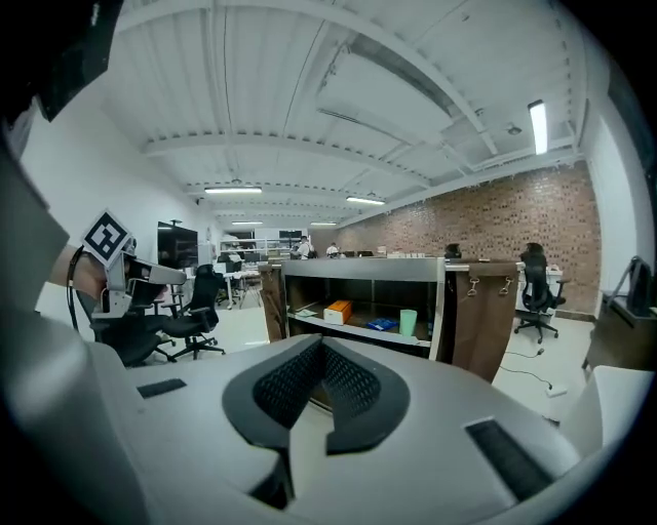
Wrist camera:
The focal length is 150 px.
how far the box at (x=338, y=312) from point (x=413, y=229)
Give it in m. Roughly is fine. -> about 4.15 m
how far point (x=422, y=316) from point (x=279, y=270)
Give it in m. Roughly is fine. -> about 0.82 m
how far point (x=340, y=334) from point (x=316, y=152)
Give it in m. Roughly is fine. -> about 2.55 m
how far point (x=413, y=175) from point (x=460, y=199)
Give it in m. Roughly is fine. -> about 1.20 m
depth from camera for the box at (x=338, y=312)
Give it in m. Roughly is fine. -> about 0.69 m
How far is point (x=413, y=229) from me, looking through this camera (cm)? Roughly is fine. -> about 389 cm
